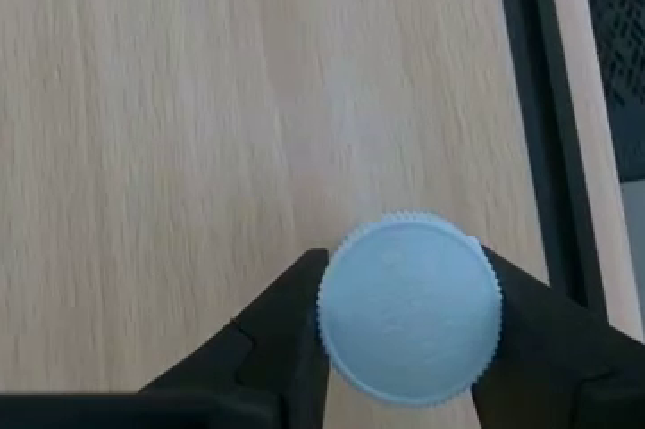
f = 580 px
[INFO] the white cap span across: 2.6cm
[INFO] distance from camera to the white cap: 8.3cm
